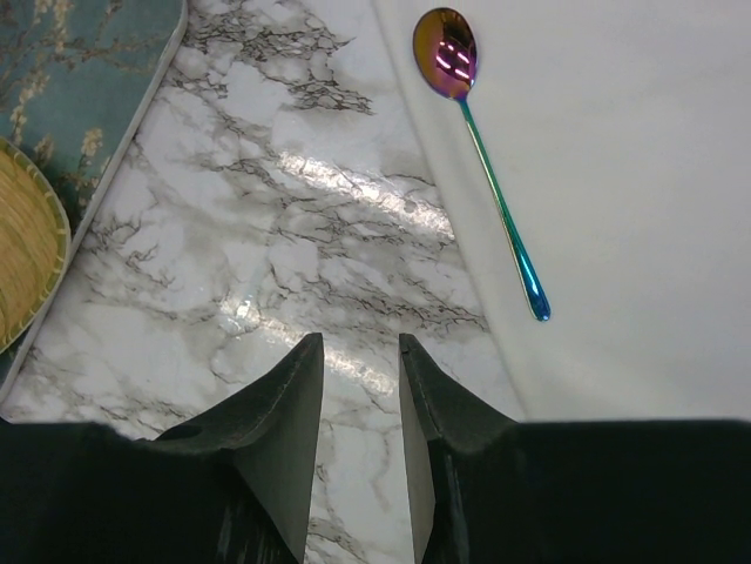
how far till the fingertips are even with the spoon at (444,46)
In centimeters, please. Around 22.1 centimetres.
